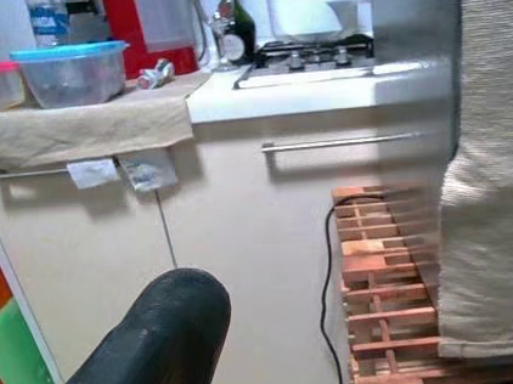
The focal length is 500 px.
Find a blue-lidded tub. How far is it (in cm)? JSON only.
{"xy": [69, 72], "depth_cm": 71.9}
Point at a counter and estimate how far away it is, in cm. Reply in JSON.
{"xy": [224, 101], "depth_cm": 74.2}
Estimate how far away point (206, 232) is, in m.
0.848
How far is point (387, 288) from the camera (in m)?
0.566
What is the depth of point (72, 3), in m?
1.005
